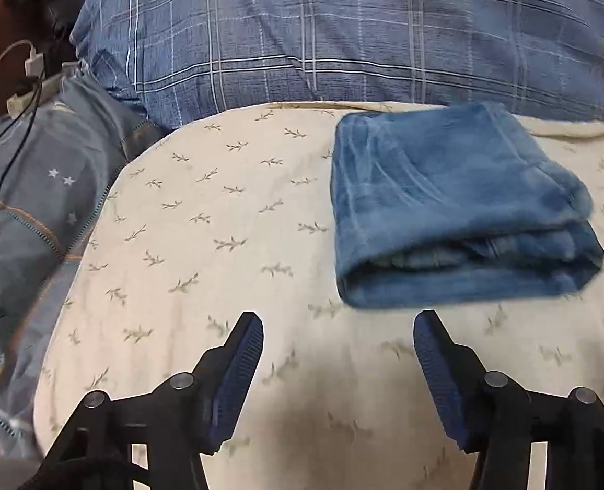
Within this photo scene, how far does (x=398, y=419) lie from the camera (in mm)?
156

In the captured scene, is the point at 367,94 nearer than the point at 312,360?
No

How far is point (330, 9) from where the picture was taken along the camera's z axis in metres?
0.359

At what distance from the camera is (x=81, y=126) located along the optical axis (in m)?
0.387

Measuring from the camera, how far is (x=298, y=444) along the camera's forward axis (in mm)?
152

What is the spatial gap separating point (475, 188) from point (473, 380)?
0.533 feet

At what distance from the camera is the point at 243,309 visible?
0.710ft

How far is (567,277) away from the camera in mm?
182

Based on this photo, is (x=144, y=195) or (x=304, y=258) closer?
(x=304, y=258)

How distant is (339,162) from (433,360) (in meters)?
0.190

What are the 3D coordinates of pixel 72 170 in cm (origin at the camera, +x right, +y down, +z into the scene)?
(-32.1, -9.6, 35.3)

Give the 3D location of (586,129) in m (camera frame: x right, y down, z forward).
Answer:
(0.426, -0.174, 0.320)

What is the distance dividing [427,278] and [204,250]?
0.585ft

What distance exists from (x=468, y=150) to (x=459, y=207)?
8.1cm

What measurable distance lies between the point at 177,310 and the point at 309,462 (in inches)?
5.51

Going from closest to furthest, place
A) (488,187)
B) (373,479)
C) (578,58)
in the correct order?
(373,479) → (488,187) → (578,58)

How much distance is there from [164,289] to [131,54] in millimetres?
434

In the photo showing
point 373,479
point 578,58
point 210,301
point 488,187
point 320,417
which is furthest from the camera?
point 578,58

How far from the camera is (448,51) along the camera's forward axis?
35.4 cm

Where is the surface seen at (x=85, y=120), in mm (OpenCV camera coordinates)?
(-347, -188, 394)

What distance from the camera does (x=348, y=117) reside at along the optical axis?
11.57 inches

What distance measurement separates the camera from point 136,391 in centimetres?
17.9
